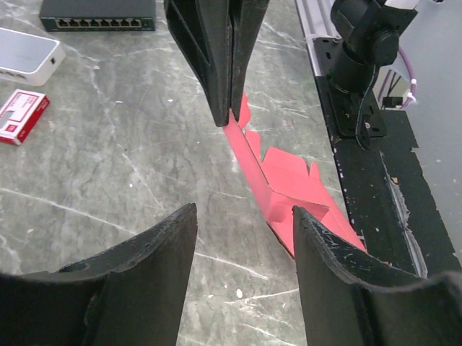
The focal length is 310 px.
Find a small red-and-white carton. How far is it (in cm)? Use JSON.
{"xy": [11, 124], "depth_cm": 36.3}
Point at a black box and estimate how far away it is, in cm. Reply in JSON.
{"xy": [65, 14], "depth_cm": 45.1}
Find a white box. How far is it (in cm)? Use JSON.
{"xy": [8, 54], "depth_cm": 40.5}
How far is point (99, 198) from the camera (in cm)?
34.6
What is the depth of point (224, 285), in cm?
31.7
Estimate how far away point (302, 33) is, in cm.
53.0
